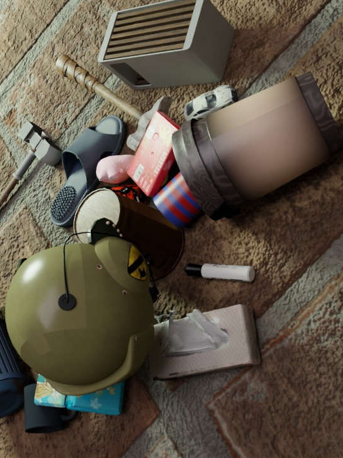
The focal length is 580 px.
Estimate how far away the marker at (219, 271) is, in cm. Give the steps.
Opposite edges: (184, 269), (255, 274)
Physical size across the view: about 11.7 cm
Size in pixels = sqrt((255 - 184)^2 + (274 - 269)^2) = 71 px
Distance from the camera = focal length * physical size / size in pixels = 580 * 11.7 / 71 = 95.6 cm
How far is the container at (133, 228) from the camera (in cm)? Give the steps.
Opposite edges: (79, 205), (181, 256)
Physical size across the view: about 19.9 cm
Size in pixels = sqrt((181 - 79)^2 + (256 - 205)^2) = 114 px
Distance from the camera = focal length * physical size / size in pixels = 580 * 19.9 / 114 = 101.2 cm
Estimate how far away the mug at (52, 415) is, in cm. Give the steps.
Opposite edges: (24, 412), (78, 412)
Physical size across the view: about 9.9 cm
Size in pixels = 78 - 24 = 54 px
Distance from the camera = focal length * physical size / size in pixels = 580 * 9.9 / 54 = 106.3 cm
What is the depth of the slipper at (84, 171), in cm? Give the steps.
Opposite edges: (118, 116), (50, 218)
Physical size across the view: about 25.5 cm
Size in pixels = sqrt((118 - 50)^2 + (218 - 116)^2) = 123 px
Distance from the camera = focal length * physical size / size in pixels = 580 * 25.5 / 123 = 120.2 cm
